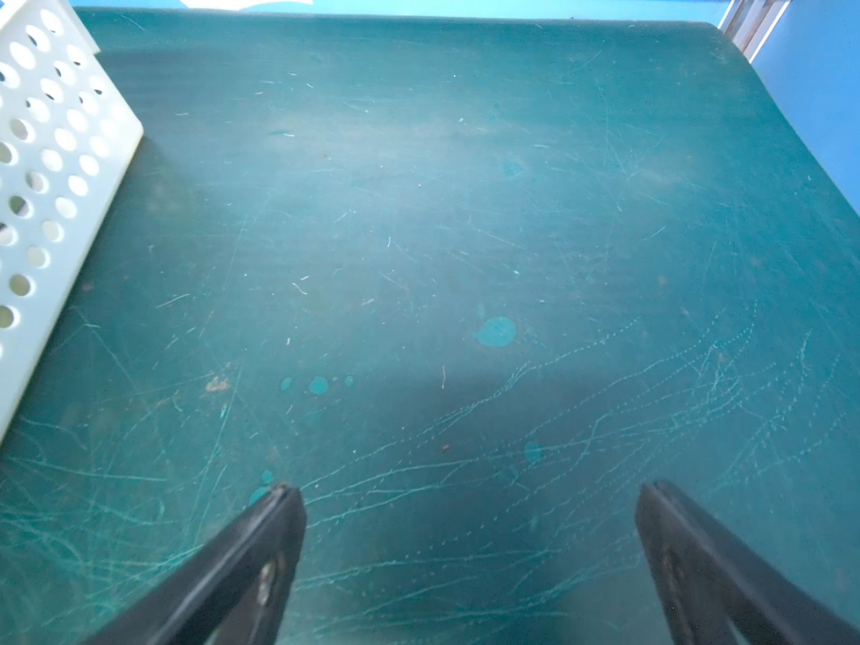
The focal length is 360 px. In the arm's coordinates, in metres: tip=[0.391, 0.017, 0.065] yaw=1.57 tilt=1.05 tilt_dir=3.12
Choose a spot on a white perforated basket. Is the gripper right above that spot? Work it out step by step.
White perforated basket: at (46, 130)
Going straight down, the gripper lands at: (459, 530)
Error right in the picture ≈ -0.200 m
Error up in the picture ≈ 0.145 m
Picture right, in the arm's axes = (cos(yaw), sin(yaw)) = (cos(1.57), sin(1.57)) = (0.001, 1.000)
Picture up, in the arm's axes = (-sin(yaw), cos(yaw)) = (-1.000, 0.001)
Move = error right × picture right + error up × picture up = -0.200 × (0.001, 1.000) + 0.145 × (-1.000, 0.001) = (-0.145, -0.200) m
New position = tip + move = (0.391, 0.017) + (-0.145, -0.200) = (0.246, -0.183) m
Length of the move = √((-0.145)² + (-0.200)²) = 0.247 m
Lined up (within 0.02 m)? 0.247 ≥ 0.02, so no
